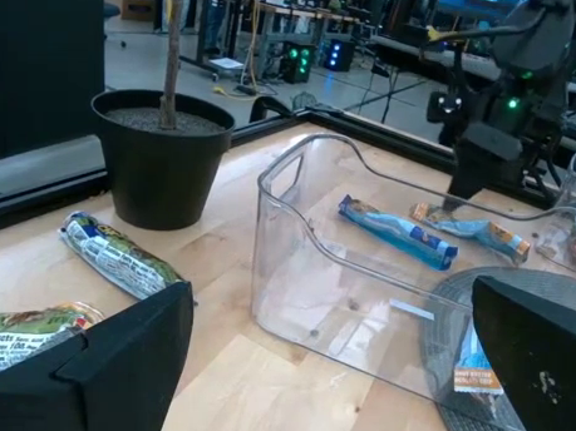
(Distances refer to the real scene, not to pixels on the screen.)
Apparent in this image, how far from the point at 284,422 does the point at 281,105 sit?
1.891ft

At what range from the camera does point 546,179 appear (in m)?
0.734

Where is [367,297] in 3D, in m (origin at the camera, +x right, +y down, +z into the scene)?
(0.051, 0.052, 0.258)

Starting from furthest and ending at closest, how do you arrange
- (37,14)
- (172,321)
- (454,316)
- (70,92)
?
(70,92)
(37,14)
(454,316)
(172,321)

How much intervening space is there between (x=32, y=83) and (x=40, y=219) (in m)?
2.144

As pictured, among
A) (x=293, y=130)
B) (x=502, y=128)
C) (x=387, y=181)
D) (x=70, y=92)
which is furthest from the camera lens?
(x=70, y=92)

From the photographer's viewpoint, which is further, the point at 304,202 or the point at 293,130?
the point at 293,130

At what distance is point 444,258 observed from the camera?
413 millimetres

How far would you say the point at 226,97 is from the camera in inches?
160.19

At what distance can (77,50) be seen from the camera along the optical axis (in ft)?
7.503

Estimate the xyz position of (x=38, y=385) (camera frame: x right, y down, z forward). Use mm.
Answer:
(-35, 24, 57)

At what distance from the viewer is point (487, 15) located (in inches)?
48.86

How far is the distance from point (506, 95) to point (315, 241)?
31.3 centimetres

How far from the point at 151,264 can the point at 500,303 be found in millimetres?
259

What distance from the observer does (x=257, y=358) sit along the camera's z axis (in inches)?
11.00

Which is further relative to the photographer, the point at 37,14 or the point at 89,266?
the point at 37,14

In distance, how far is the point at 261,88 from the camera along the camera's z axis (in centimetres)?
466.2

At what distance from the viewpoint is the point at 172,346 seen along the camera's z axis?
0.300 feet

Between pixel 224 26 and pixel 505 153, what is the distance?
487.3cm

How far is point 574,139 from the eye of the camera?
92.3cm

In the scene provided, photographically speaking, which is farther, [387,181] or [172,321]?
[387,181]

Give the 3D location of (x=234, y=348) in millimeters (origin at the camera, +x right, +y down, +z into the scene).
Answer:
(-37, 93, 283)

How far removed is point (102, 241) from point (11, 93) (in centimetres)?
215.0
